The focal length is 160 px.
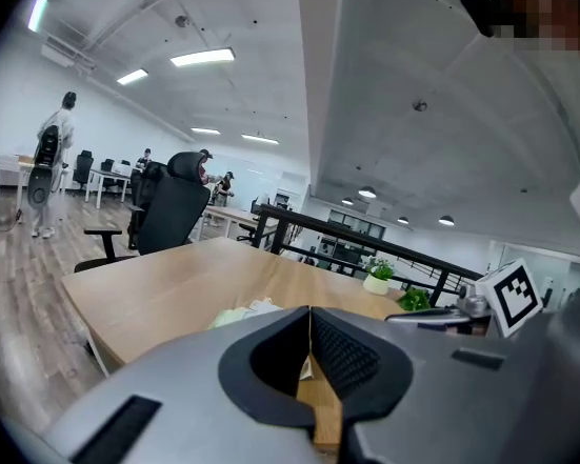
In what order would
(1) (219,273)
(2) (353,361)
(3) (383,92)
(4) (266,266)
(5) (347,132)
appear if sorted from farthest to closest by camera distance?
(5) (347,132) > (3) (383,92) > (4) (266,266) > (1) (219,273) > (2) (353,361)

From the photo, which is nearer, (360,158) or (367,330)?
(367,330)

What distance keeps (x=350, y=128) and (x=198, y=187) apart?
3.892 m

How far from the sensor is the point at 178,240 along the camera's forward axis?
30.17 inches

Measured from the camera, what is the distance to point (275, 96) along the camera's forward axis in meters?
3.192

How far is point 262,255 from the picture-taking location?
2.773 ft

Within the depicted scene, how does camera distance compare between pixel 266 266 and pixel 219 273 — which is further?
pixel 266 266

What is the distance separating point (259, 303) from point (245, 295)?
0.119 meters

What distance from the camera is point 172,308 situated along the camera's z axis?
11.41 inches

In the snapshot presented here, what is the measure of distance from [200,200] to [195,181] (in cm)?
12.9

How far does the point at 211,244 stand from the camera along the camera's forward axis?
0.754 meters

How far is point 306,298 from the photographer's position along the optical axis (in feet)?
1.704

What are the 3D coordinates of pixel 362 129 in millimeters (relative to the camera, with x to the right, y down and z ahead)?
(1697, -2476, 3176)

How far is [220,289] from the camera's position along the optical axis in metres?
0.428

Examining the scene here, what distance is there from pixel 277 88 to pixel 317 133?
2.227 metres

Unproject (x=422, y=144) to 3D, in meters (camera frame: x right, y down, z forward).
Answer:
(3.101, -2.102, 2.727)

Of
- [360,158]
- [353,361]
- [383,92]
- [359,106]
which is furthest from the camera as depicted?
[360,158]

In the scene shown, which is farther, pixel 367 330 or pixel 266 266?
pixel 266 266

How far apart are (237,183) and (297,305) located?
568.1 centimetres

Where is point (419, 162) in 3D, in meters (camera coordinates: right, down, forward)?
(3.557, -1.954, 3.363)

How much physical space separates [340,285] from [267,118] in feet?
17.143

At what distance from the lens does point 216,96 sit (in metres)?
3.410

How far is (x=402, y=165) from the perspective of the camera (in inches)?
151.08
